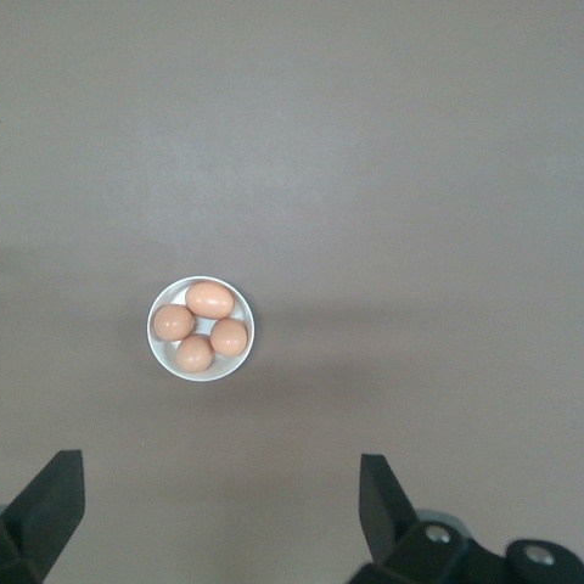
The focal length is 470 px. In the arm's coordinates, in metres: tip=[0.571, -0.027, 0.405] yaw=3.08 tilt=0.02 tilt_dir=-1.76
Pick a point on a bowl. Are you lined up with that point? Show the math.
Bowl: pixel (159, 353)
Spot straight below the gripper: (244, 313)
Offset right in the image ≈ -0.096 m
Offset up in the image ≈ -0.044 m
Image right, in the arm's axes = (cos(yaw), sin(yaw)) = (cos(3.08), sin(3.08)) = (-0.998, 0.062)
Image up, in the arm's axes = (-sin(yaw), cos(yaw)) = (-0.062, -0.998)
Move = offset right × image right + offset up × image up = -0.096 × (-0.998, 0.062) + (-0.044) × (-0.062, -0.998) = (0.099, 0.038) m
New position = tip + move = (0.571, -0.027) + (0.099, 0.038) = (0.670, 0.011) m
Length of the move = √(0.099² + 0.038²) = 0.106 m
Lined up (within 0.02 m)? 0.106 ≥ 0.02, so no
